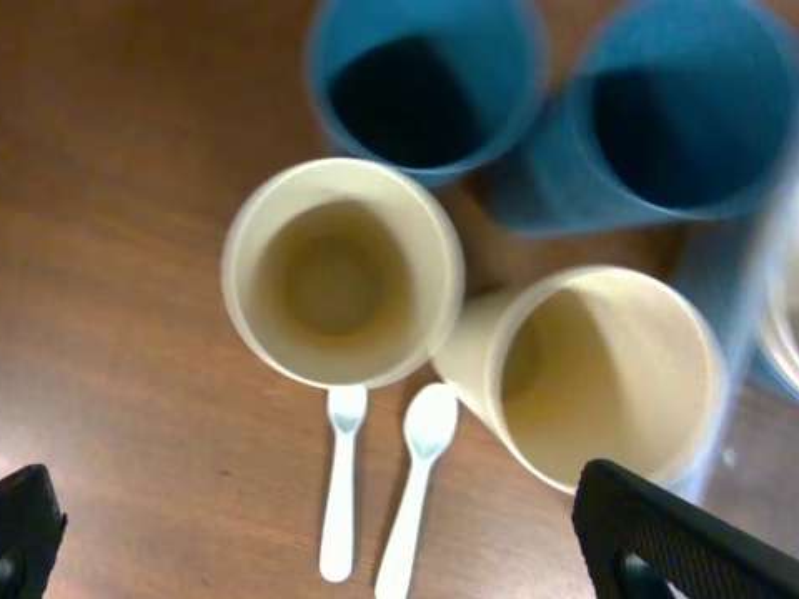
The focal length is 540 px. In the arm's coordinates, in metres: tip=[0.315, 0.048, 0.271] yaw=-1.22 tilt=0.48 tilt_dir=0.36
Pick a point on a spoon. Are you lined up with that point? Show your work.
Spoon: pixel (430, 423)
Where the gripper would land: (324, 386)
Error right in the picture ≈ 0.072 m
Error up in the picture ≈ -0.043 m
Picture right, in the arm's axes = (cos(yaw), sin(yaw)) = (cos(-1.22), sin(-1.22)) = (0.344, -0.939)
Picture up, in the arm's axes = (-sin(yaw), cos(yaw)) = (0.939, 0.344)
Move = error right × picture right + error up × picture up = 0.072 × (0.344, -0.939) + (-0.043) × (0.939, 0.344) = (-0.016, -0.082) m
Target = tip + move = (0.315, 0.048) + (-0.016, -0.082) = (0.299, -0.034) m
Distance to move = √((-0.016)² + (-0.082)²) = 0.084 m
Lined up (within 0.02 m)? 0.084 ≥ 0.02, so no
